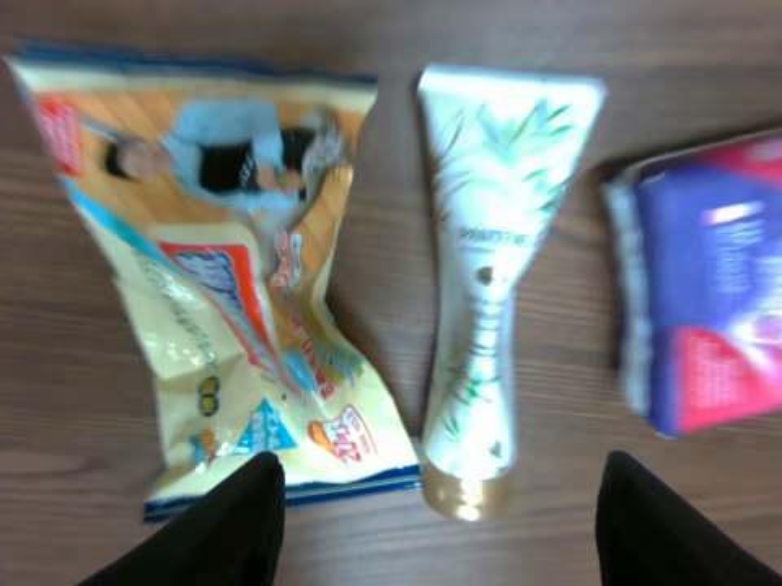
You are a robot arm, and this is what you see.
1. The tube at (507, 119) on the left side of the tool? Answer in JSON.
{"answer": false}
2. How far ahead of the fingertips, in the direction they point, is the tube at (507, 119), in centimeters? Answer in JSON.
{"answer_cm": 16.5}
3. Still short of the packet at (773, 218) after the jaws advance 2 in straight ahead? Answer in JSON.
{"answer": true}
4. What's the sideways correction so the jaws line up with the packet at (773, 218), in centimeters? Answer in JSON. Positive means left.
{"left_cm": -14.1}
